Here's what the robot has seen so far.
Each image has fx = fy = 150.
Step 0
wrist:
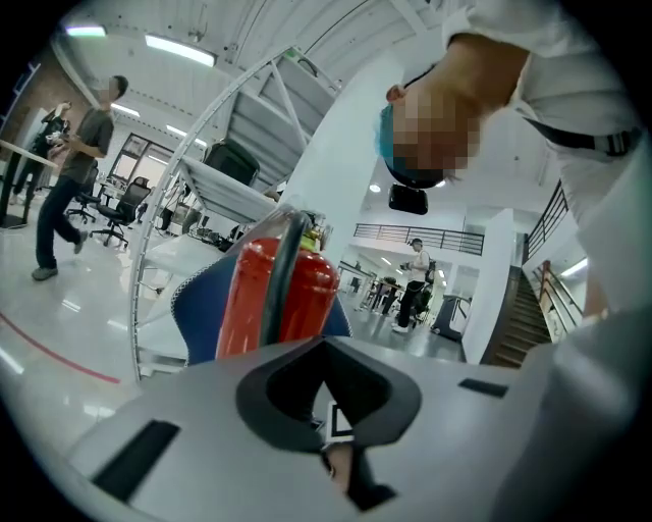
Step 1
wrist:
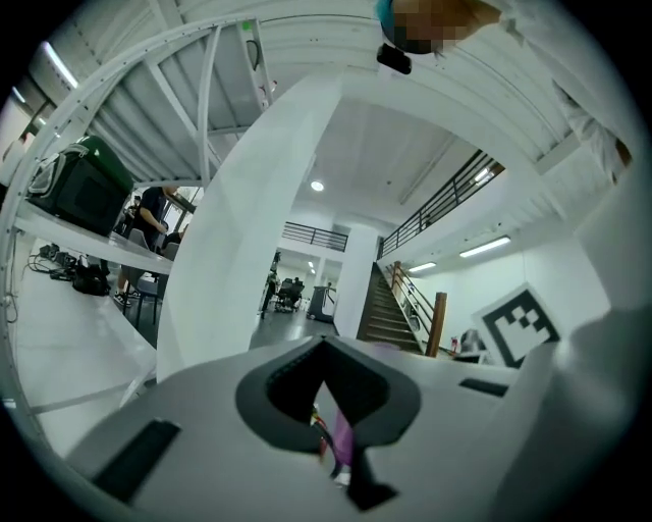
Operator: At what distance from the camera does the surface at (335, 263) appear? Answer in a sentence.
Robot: The depth is 5.84 m.
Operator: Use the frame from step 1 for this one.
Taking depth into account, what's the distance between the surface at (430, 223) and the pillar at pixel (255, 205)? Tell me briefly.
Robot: Roughly 3.99 m in a straight line.
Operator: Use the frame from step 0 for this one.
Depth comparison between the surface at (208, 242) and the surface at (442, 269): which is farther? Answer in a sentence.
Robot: The farther one is the surface at (442, 269).
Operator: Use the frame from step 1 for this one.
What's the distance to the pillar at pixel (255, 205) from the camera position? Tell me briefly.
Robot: Looks like 0.43 m.
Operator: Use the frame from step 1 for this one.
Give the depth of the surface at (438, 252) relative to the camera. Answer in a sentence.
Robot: The surface at (438, 252) sits about 3.23 m away.
